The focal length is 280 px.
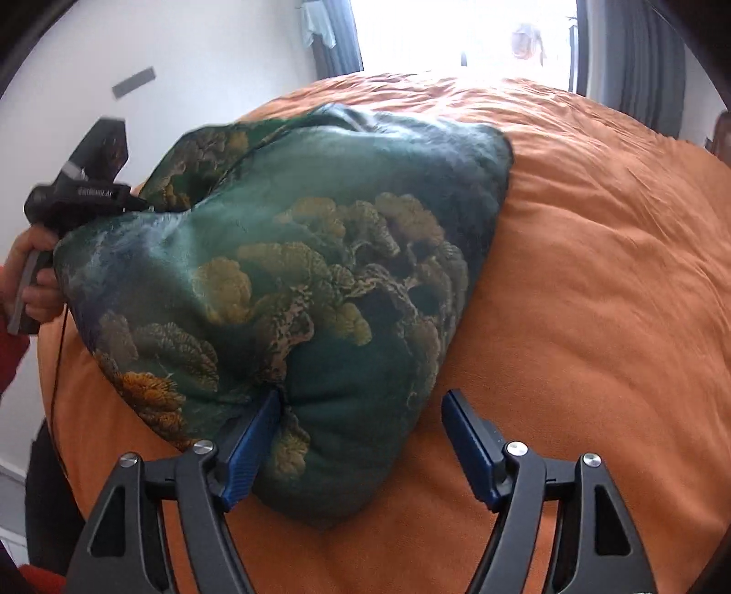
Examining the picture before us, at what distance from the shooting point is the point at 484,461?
2.64 inches

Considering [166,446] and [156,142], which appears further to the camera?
[156,142]

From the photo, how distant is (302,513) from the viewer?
95 millimetres

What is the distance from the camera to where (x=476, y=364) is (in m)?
0.133

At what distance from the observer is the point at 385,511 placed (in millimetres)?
100

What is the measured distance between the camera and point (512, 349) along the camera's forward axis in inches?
5.28

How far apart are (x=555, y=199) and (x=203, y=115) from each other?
1.812m

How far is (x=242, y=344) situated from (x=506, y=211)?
0.702 feet

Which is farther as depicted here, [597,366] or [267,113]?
[267,113]

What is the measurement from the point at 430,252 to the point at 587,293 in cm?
12.1

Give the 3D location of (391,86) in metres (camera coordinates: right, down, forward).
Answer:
(0.094, -0.642, 0.596)

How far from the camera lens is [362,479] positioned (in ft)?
0.332

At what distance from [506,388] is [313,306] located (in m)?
0.100

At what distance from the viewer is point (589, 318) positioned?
0.132 meters

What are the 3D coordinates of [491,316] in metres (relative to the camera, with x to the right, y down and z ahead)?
(0.076, 0.001, 0.148)

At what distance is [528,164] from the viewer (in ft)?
0.797

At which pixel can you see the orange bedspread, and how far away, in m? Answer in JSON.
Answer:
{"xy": [594, 297], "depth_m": 0.138}

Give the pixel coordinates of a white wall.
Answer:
(160,55)

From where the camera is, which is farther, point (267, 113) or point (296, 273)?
point (267, 113)
